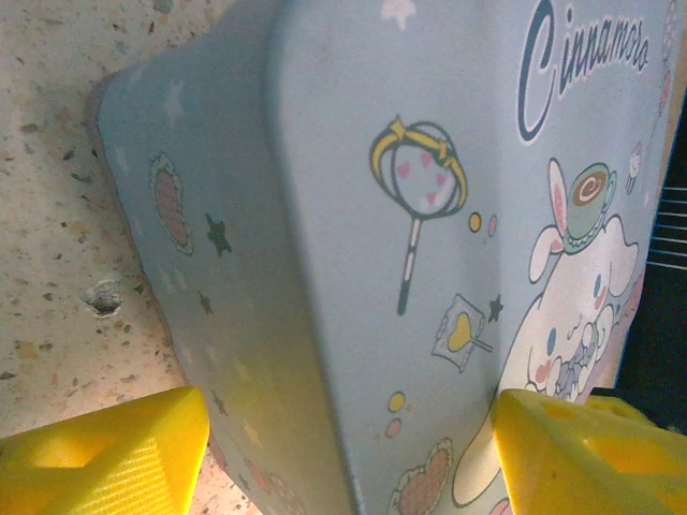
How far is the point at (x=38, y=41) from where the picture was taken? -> 83 millimeters.
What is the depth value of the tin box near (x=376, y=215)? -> 50 millimeters.
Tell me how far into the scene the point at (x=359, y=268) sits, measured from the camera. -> 51 millimeters.
